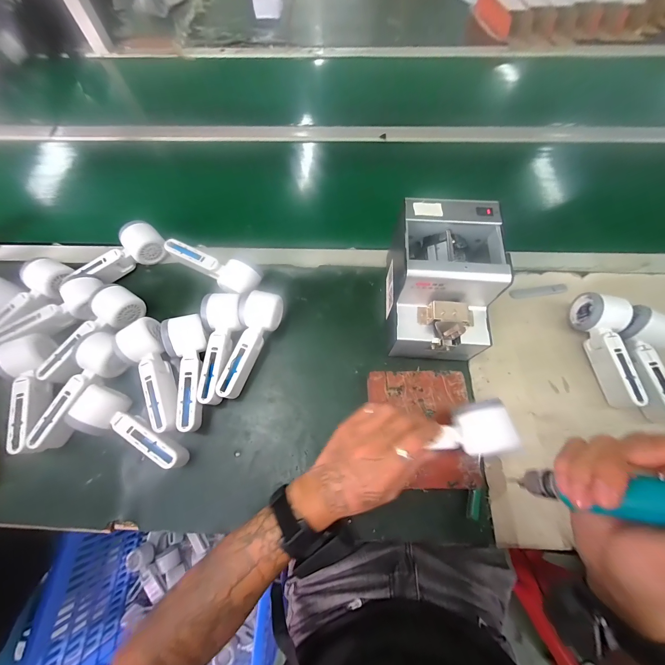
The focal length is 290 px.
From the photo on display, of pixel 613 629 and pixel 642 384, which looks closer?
pixel 613 629

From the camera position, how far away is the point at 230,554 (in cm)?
29.8

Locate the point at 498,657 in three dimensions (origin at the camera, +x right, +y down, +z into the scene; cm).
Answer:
(22.2, 43.6, 38.6)

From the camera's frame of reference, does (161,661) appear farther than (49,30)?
No

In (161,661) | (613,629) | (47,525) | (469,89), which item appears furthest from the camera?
(469,89)

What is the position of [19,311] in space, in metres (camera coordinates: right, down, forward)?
(-0.476, -0.032, 0.438)

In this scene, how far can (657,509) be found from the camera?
180 millimetres

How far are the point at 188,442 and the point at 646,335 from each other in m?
0.66

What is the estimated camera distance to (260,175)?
965 millimetres

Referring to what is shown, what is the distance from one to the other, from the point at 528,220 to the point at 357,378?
26.35 inches

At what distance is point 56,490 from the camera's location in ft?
1.24

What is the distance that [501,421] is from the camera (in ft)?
1.04

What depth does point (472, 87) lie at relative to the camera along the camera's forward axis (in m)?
1.44

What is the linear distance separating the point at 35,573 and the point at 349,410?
2.848 feet

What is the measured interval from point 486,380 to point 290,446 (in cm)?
30.3

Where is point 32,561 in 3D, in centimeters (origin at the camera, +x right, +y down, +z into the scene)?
(-68.7, 52.4, 65.9)

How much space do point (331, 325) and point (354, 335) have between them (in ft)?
0.14

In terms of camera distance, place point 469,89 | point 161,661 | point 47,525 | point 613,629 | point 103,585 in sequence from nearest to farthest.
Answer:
point 613,629
point 161,661
point 47,525
point 103,585
point 469,89

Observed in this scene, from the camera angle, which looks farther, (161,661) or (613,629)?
(161,661)

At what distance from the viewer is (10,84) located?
29.92 inches

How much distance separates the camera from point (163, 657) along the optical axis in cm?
25.8

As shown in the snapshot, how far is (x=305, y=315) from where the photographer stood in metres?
0.47

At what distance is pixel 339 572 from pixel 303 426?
0.841ft
